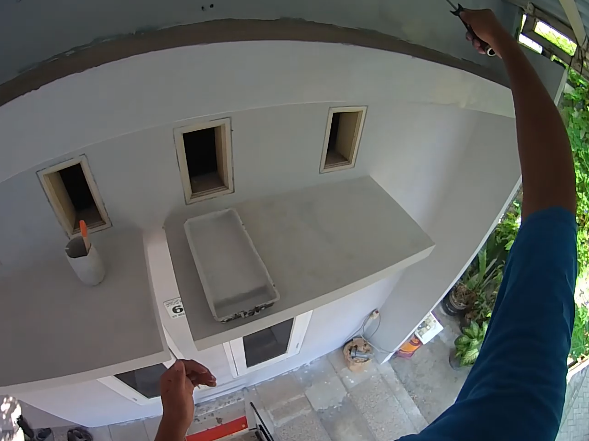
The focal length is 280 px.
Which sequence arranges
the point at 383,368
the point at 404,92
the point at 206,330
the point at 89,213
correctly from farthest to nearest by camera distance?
the point at 383,368
the point at 89,213
the point at 206,330
the point at 404,92

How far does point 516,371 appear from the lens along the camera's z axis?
0.136 m

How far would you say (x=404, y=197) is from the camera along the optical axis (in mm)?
1254

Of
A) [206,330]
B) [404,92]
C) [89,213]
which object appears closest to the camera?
[404,92]

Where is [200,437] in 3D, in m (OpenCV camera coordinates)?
(-0.330, 0.773, 0.741)

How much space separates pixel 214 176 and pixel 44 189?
51.7 centimetres

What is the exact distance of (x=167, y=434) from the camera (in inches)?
12.52

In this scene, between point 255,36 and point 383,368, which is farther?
point 383,368

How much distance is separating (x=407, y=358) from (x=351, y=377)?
0.722m

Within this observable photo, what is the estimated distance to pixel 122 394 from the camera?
1423 millimetres

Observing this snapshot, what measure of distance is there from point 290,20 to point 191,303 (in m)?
0.744

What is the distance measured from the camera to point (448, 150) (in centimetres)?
122.0

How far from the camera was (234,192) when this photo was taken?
854 millimetres

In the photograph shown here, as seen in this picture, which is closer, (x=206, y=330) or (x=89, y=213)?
(x=206, y=330)

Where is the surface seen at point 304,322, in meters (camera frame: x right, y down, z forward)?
(0.069, 0.683, 1.803)

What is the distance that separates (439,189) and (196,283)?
1328 mm

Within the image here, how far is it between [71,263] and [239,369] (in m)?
1.717

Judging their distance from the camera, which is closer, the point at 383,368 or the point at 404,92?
the point at 404,92

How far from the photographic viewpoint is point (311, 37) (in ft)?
2.035

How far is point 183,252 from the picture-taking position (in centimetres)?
68.5

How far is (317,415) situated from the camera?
212.6 cm

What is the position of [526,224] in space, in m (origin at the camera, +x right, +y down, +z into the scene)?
(0.251, -0.001, 0.227)

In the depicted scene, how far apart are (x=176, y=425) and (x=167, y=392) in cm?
5.9
